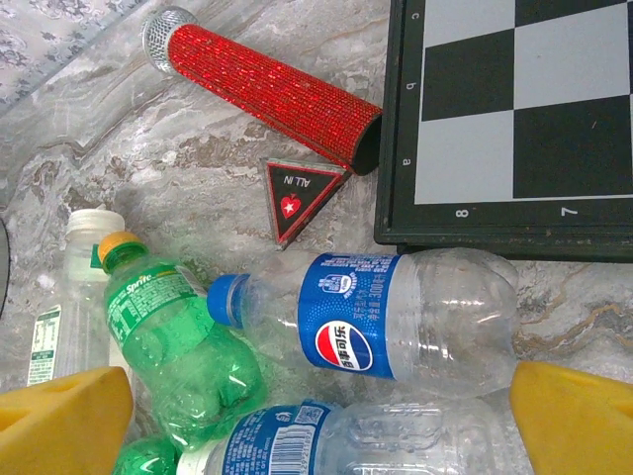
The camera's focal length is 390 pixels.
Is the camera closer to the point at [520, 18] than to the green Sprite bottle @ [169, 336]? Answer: yes
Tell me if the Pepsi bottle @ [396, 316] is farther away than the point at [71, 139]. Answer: no
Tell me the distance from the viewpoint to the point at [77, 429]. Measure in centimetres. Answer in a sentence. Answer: The camera sees the point at [77, 429] at a depth of 7.5 cm.
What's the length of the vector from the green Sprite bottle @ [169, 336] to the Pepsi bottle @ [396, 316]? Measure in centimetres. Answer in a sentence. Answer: From the green Sprite bottle @ [169, 336] to the Pepsi bottle @ [396, 316] it is 13.0 cm.
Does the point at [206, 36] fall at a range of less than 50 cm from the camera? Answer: yes
